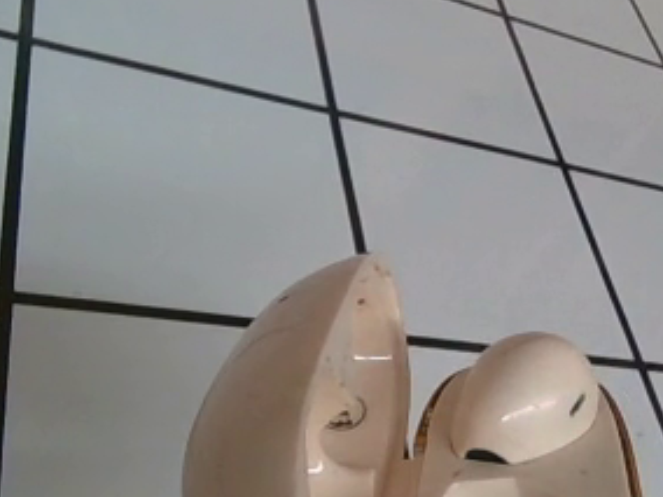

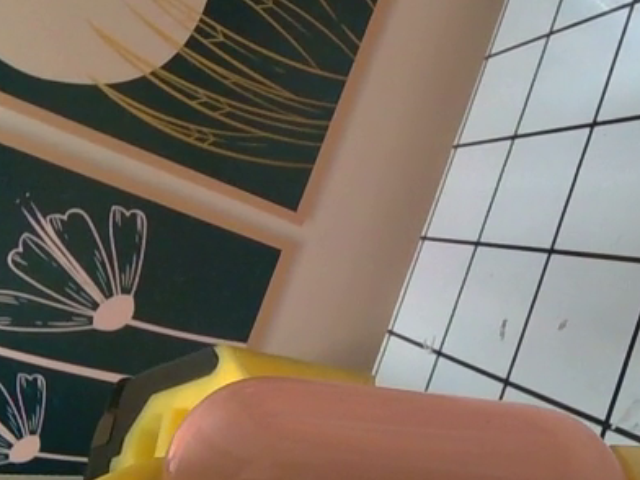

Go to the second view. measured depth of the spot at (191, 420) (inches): 3
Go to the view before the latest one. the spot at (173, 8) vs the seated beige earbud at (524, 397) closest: seated beige earbud at (524, 397)
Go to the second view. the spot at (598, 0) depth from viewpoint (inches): 20
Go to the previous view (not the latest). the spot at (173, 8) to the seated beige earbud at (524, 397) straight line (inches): 11
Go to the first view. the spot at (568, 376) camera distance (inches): 3
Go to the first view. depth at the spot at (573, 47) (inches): 18
